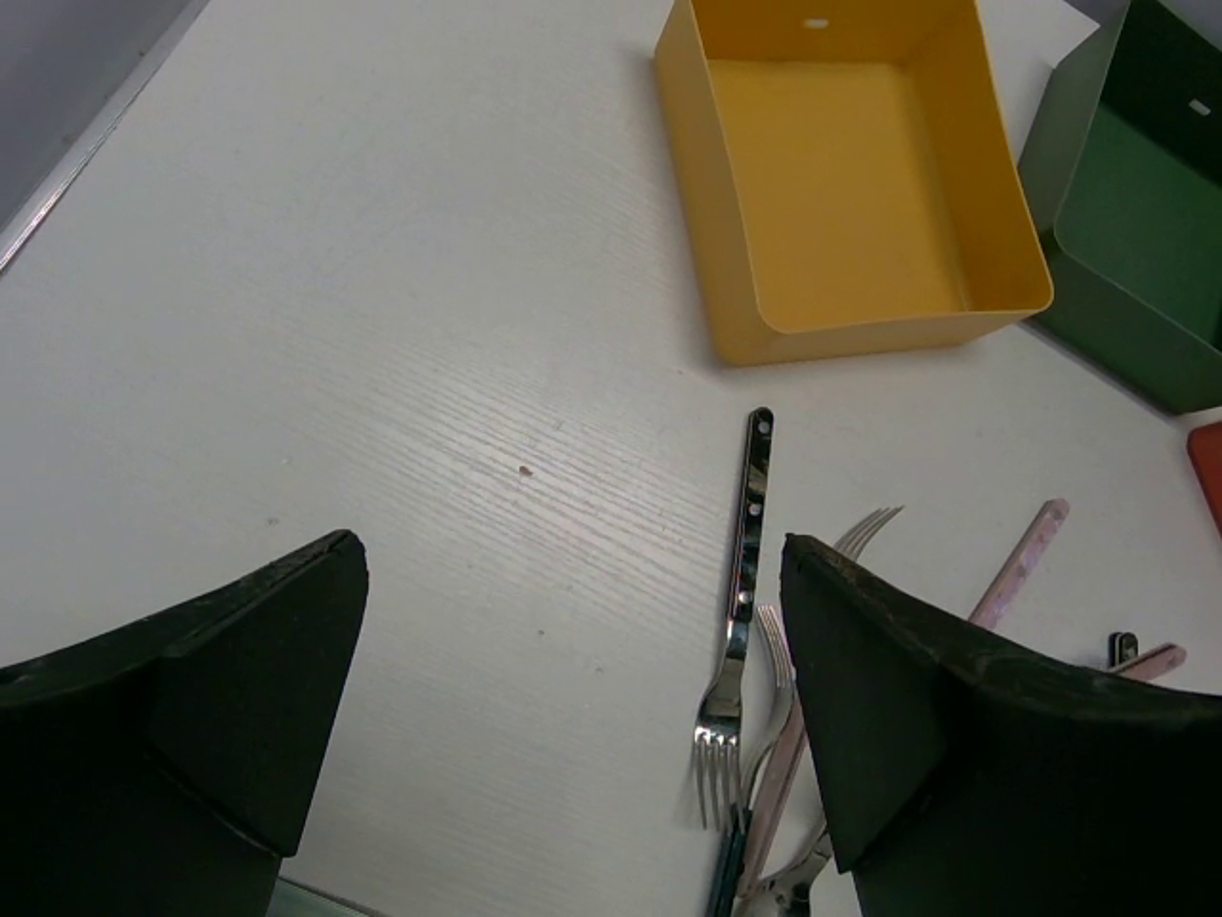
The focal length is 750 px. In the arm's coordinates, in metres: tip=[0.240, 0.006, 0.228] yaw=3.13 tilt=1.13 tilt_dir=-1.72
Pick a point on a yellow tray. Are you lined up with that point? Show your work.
Yellow tray: pixel (860, 220)
Where the gripper would land if it went straight down: (458, 599)
Gap right in the image ≈ 0.229 m
Gap up in the image ≈ 0.230 m
Image right, in the arm's axes = (cos(yaw), sin(yaw)) = (cos(3.13), sin(3.13)) = (-1.000, 0.012)
Image up, in the arm's axes = (-sin(yaw), cos(yaw)) = (-0.012, -1.000)
Move = gap right · image right + gap up · image up = 0.229 · (-1.000, 0.012) + 0.230 · (-0.012, -1.000) = (-0.232, -0.227) m
New position = tip + move = (0.240, 0.006) + (-0.232, -0.227) = (0.008, -0.221) m
Distance to move = √((-0.232)² + (-0.227)²) = 0.325 m
Lined up (within 0.02 m)? 0.325 ≥ 0.02, so no
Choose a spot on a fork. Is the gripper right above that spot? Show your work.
Fork: pixel (718, 717)
Where the gripper would land if it went straight down: (458, 599)
Gap right in the image ≈ 0.130 m
Gap up in the image ≈ -0.056 m
Image right, in the arm's axes = (cos(yaw), sin(yaw)) = (cos(3.13), sin(3.13)) = (-1.000, 0.012)
Image up, in the arm's axes = (-sin(yaw), cos(yaw)) = (-0.012, -1.000)
Move = gap right · image right + gap up · image up = 0.130 · (-1.000, 0.012) + (-0.056) · (-0.012, -1.000) = (-0.129, 0.058) m
New position = tip + move = (0.240, 0.006) + (-0.129, 0.058) = (0.111, 0.064) m
Distance to move = √((-0.129)² + 0.058²) = 0.141 m
Lined up (within 0.02 m)? 0.141 ≥ 0.02, so no
